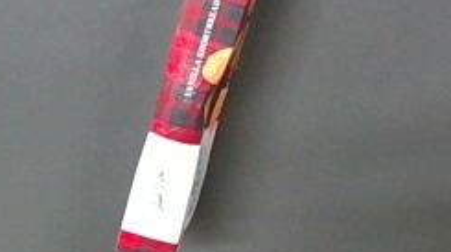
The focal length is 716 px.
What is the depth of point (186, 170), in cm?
48.9
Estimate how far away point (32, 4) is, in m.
0.548
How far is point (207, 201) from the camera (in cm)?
59.4
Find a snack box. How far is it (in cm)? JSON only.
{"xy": [192, 134], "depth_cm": 48.2}
